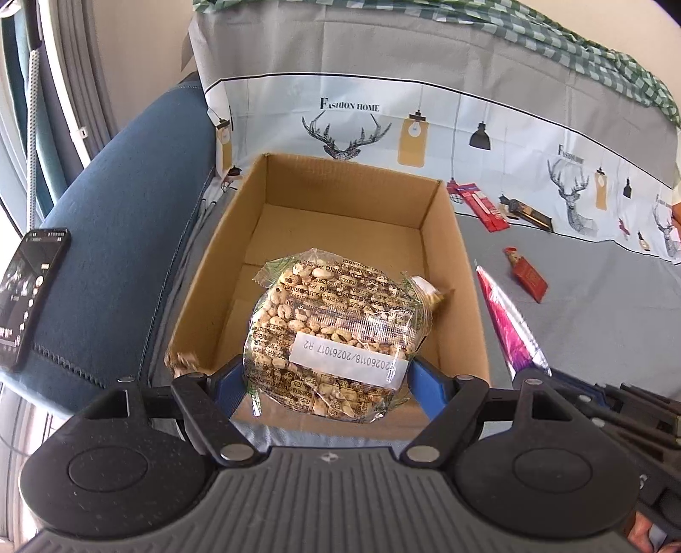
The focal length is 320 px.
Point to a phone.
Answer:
(30, 298)

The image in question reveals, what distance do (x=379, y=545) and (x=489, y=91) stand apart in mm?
791

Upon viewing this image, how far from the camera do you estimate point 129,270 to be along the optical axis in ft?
0.986

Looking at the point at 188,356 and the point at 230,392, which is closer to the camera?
the point at 230,392

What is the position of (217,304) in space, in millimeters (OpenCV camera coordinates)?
(-130, 23, 343)

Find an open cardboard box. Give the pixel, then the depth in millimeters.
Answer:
(464, 273), 335 millimeters

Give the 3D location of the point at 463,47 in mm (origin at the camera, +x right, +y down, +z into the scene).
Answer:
(286, -514, 499)

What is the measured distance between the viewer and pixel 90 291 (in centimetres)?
25.0

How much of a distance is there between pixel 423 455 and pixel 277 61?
27.28 inches

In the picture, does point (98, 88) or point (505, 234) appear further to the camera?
point (98, 88)

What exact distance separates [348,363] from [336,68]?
0.634 m

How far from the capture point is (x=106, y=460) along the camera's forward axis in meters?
0.047

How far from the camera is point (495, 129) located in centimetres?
60.6

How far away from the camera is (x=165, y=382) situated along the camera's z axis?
33.3cm

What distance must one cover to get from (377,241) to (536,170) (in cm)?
51.1

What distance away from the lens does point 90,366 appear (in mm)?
225

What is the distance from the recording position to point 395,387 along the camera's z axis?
131 mm

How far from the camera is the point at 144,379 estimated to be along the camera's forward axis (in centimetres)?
31.1

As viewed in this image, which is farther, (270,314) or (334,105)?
(334,105)
